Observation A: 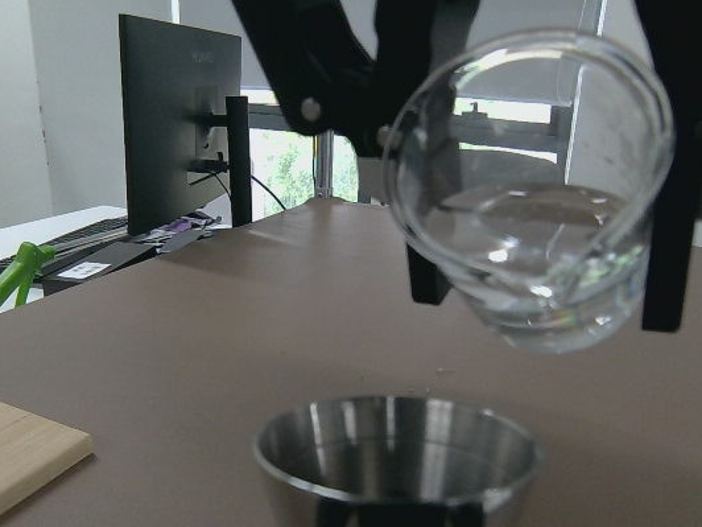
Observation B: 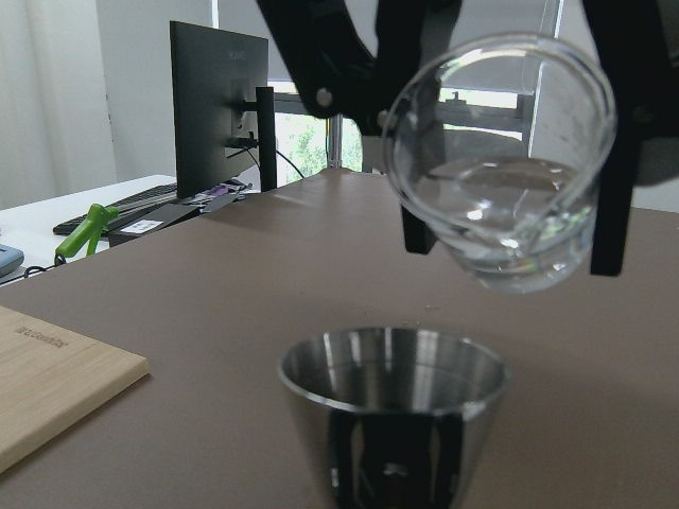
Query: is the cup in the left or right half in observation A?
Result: right
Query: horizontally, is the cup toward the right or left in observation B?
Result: right
